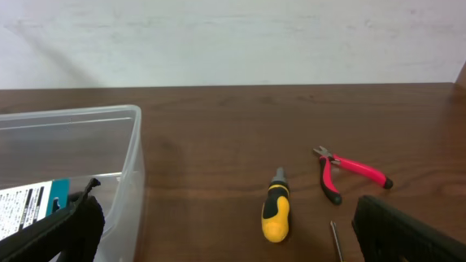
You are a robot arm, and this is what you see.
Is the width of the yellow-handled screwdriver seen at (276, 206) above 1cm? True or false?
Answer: true
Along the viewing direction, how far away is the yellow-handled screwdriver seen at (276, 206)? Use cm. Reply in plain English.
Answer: That's 27.3cm.
